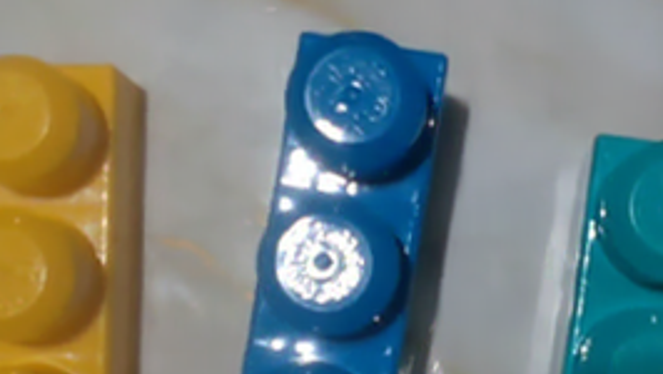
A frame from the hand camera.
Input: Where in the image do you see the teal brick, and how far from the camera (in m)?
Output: (x=654, y=310), 0.204 m
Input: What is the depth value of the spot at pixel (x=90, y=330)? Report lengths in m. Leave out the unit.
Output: 0.247
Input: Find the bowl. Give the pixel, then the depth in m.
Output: Not found.
